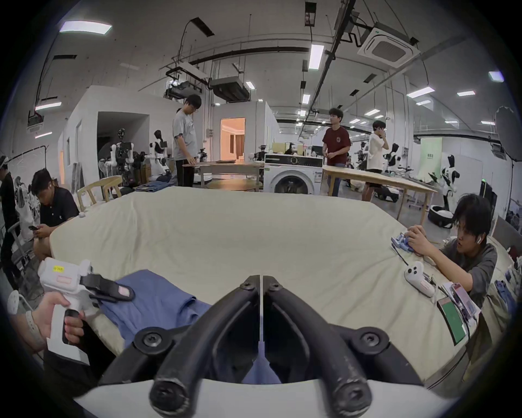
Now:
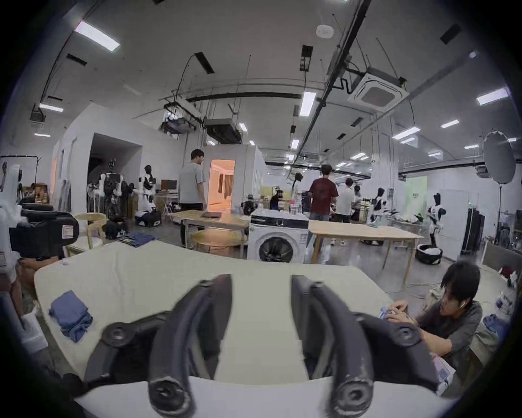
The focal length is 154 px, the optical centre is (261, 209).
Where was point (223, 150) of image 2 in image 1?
[232, 108]
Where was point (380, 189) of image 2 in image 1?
[394, 145]
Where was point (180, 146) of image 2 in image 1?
hidden
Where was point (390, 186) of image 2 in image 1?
[405, 145]
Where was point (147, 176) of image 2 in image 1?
[157, 141]
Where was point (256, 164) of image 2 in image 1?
[267, 120]
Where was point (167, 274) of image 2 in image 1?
[185, 204]
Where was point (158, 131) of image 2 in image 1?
[163, 99]
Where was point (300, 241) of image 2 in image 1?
[314, 179]
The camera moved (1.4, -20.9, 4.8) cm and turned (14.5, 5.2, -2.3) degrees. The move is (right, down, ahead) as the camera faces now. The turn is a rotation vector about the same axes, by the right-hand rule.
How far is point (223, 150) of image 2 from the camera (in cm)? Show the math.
Same point in image 1: (232, 108)
Lens distortion: too large to triangulate
Estimated depth ≈ 640.8 cm
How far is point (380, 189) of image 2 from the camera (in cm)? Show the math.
Same point in image 1: (394, 145)
Lens distortion: too large to triangulate
Estimated depth ≈ 332.8 cm
